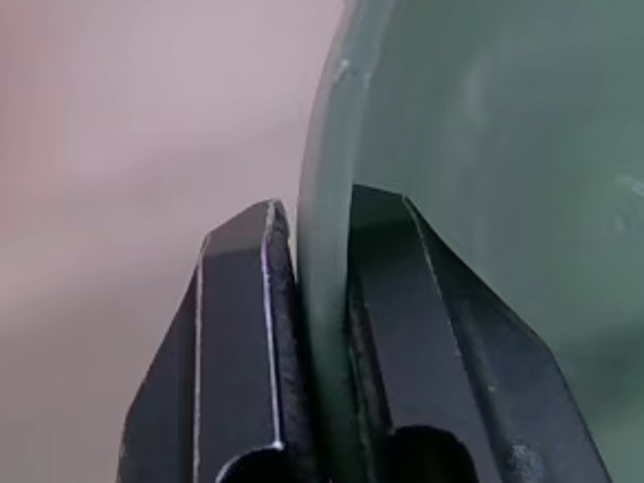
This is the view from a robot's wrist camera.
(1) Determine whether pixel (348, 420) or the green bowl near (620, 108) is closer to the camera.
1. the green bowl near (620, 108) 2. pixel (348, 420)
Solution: 2. pixel (348, 420)
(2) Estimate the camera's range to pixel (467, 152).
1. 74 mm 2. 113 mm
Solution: 2. 113 mm
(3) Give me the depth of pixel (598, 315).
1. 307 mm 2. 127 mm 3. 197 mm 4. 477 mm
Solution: 2. 127 mm
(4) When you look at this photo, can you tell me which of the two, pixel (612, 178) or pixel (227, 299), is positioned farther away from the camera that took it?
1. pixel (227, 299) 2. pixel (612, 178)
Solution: 2. pixel (612, 178)
